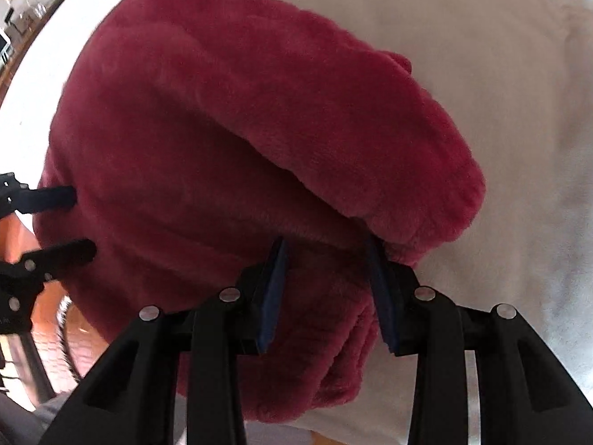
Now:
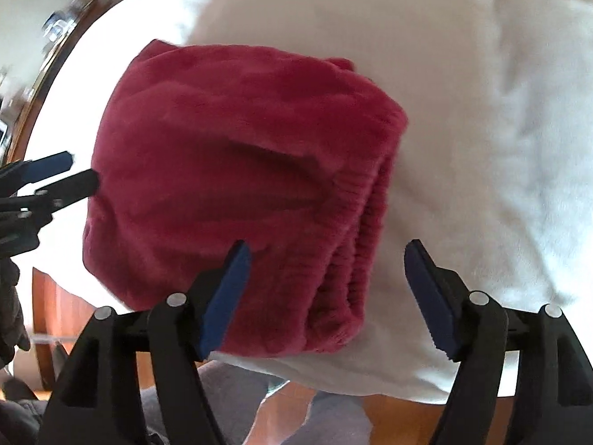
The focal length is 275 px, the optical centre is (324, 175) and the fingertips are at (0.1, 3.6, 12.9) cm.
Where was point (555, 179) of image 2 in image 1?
[587, 265]
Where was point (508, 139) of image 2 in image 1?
[552, 205]
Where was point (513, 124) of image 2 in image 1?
[561, 188]
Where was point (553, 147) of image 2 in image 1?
out of view
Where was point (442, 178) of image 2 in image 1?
[478, 232]
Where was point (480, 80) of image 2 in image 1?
[540, 126]
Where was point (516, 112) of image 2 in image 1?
[567, 175]
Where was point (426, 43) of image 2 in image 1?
[494, 64]
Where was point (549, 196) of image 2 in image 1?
[576, 281]
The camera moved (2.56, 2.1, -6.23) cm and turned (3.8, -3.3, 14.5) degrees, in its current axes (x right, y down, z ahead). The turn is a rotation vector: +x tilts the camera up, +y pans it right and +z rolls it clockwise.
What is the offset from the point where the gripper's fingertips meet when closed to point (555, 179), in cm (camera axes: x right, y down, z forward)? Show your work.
In image 1: (587, 265)
Lens distortion: too large to triangulate
Depth by eye ≈ 20.2 cm
Right of the camera ≈ 23.0 cm
Down from the camera ≈ 0.4 cm
Offset = (right, down, depth) - fingertips = (23.0, 0.4, 20.2) - (0.1, 3.6, 12.9) = (22.9, -3.2, 7.3) cm
Between the fingers? no
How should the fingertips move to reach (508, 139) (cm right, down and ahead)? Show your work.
In image 1: (552, 205)
Lens distortion: too large to triangulate
Depth by eye ≈ 22.3 cm
Right of the camera ≈ 17.9 cm
Down from the camera ≈ -3.5 cm
Offset = (right, down, depth) - fingertips = (17.9, -3.5, 22.3) - (0.1, 3.6, 12.9) = (17.8, -7.1, 9.4) cm
Between the fingers? no
